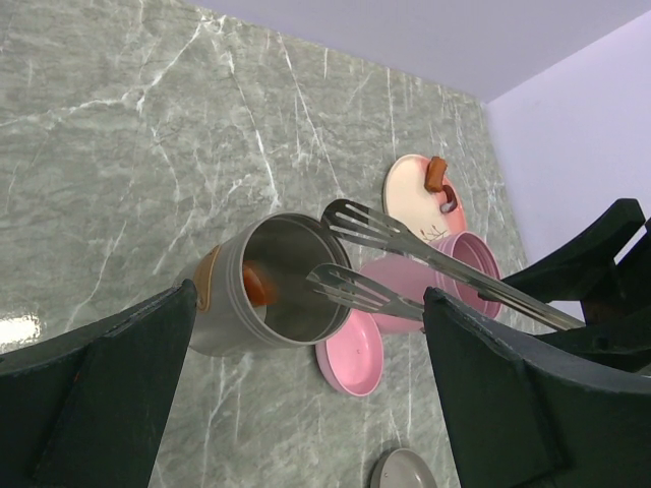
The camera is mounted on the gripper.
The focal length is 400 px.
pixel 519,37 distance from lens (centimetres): 74.3
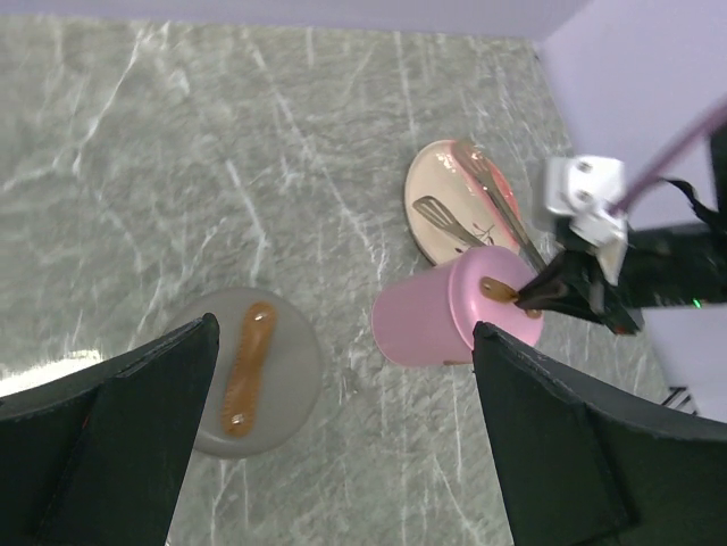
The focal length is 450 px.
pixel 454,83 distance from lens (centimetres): 69.1
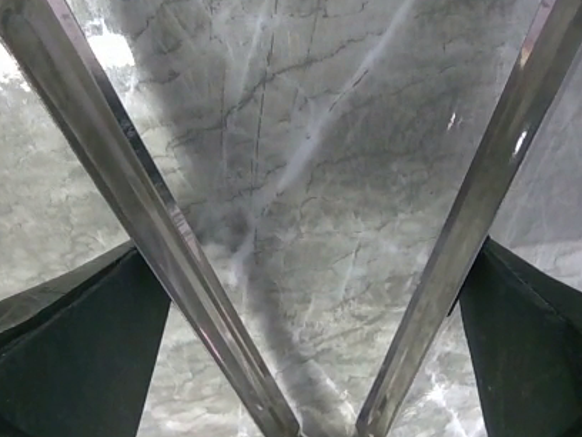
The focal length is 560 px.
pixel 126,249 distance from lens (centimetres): 12.8
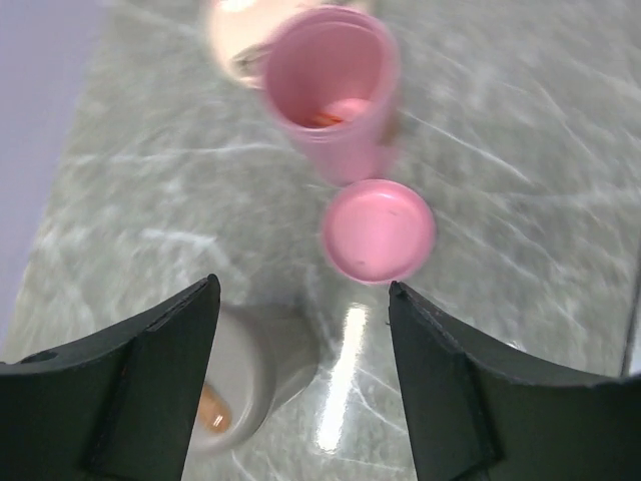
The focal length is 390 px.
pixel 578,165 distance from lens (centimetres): 38.6
